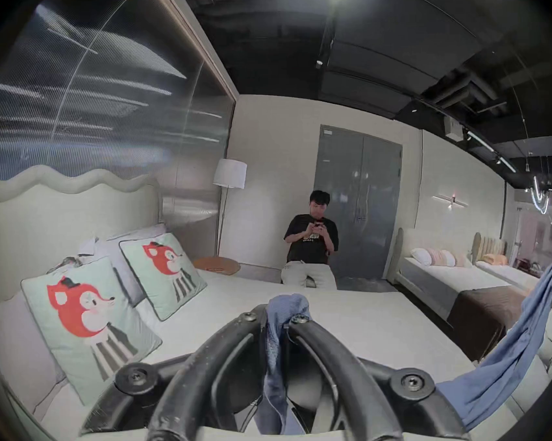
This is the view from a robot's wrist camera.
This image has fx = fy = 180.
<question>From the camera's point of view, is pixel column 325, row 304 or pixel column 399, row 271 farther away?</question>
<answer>pixel column 399, row 271</answer>
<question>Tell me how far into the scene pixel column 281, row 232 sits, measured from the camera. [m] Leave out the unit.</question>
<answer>2.75</answer>
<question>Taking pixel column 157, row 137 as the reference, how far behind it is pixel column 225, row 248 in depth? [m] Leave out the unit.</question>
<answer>1.63</answer>
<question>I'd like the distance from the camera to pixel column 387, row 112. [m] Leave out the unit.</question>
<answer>2.33</answer>
